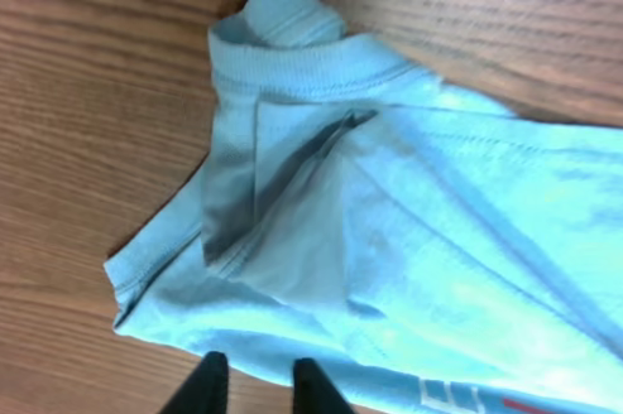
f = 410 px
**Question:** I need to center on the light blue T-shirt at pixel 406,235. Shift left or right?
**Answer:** The light blue T-shirt at pixel 406,235? right.

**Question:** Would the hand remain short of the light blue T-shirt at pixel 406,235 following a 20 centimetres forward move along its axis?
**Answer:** no

